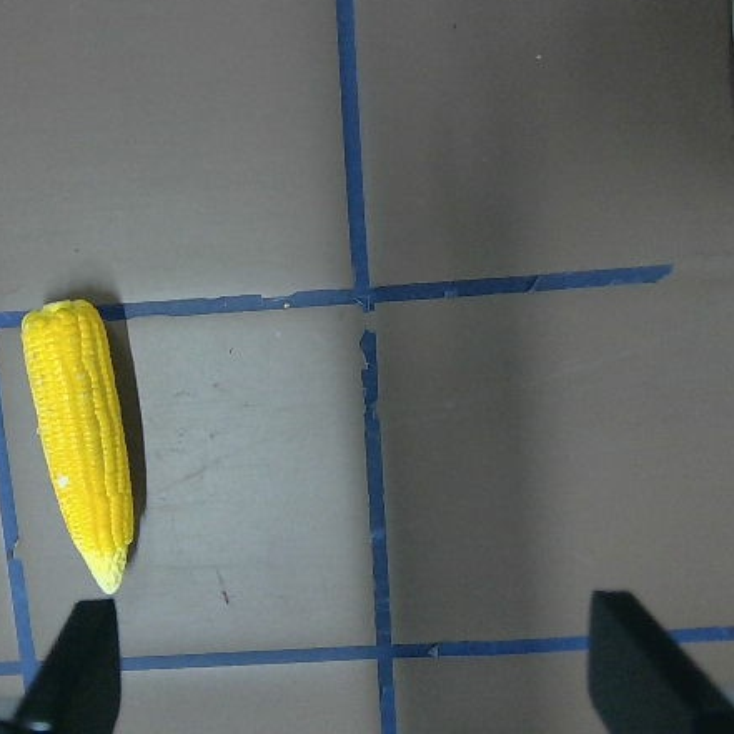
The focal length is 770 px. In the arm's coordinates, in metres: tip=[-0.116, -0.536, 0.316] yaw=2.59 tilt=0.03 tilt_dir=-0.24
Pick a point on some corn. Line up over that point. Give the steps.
Corn: at (67, 343)
Where the gripper would land: (326, 364)
Error right in the picture ~ -0.151 m
Error up in the picture ~ 0.021 m
Picture right, in the arm's axes = (cos(yaw), sin(yaw)) = (cos(2.59), sin(2.59)) = (-0.852, 0.524)
Picture up, in the arm's axes = (-sin(yaw), cos(yaw)) = (-0.524, -0.852)
Move = error right * picture right + error up * picture up = -0.151 * (-0.852, 0.524) + 0.021 * (-0.524, -0.852) = (0.118, -0.097) m
New position = tip + move = (-0.116, -0.536) + (0.118, -0.097) = (0.002, -0.633) m
Distance to move = sqrt(0.118**2 + (-0.097)**2) = 0.153 m
Lined up to begin with (within 0.02 m)? 0.153 >= 0.02, so no
